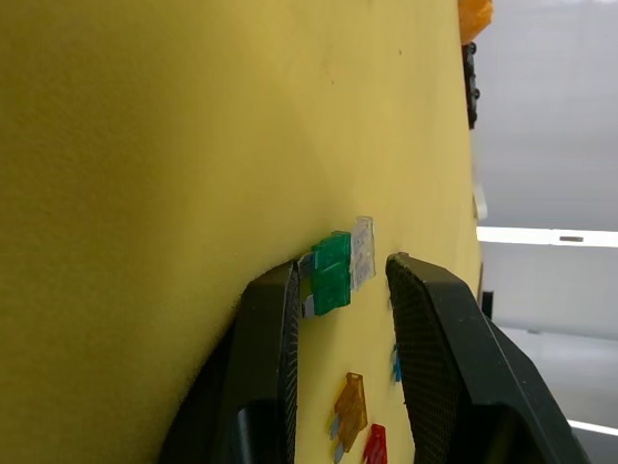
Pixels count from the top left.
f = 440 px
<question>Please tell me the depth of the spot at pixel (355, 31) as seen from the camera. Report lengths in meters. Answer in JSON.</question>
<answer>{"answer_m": 0.117}</answer>
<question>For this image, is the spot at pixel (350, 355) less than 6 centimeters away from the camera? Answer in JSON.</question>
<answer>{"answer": false}</answer>
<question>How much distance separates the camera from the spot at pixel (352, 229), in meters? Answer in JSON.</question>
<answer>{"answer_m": 0.121}</answer>
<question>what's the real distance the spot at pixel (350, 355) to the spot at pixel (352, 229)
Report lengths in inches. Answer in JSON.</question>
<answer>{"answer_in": 1.5}</answer>
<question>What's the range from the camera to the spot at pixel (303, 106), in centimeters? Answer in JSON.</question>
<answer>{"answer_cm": 9.3}</answer>
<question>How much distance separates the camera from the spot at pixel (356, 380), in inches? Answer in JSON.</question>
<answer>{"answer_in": 4.9}</answer>
